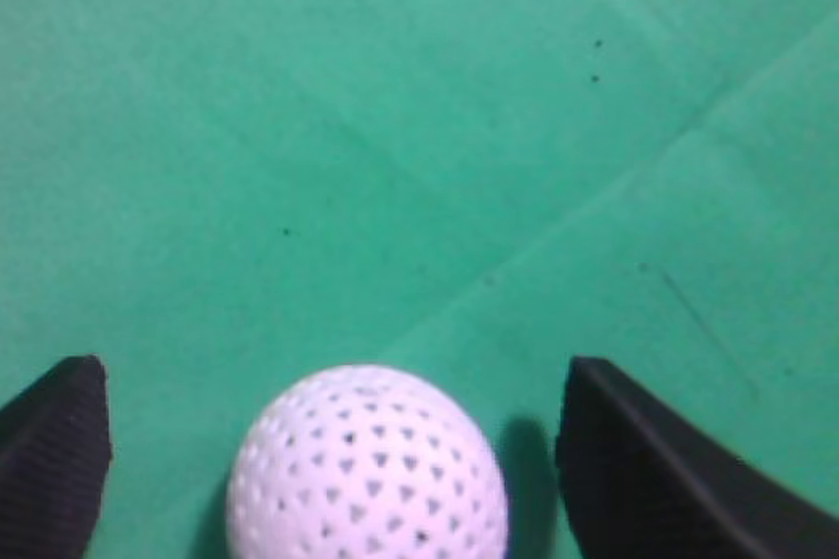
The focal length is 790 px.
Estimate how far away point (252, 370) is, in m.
0.135
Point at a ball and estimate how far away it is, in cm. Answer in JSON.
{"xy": [367, 505], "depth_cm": 9.7}
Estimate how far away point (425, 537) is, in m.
0.098
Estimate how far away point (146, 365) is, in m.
0.134
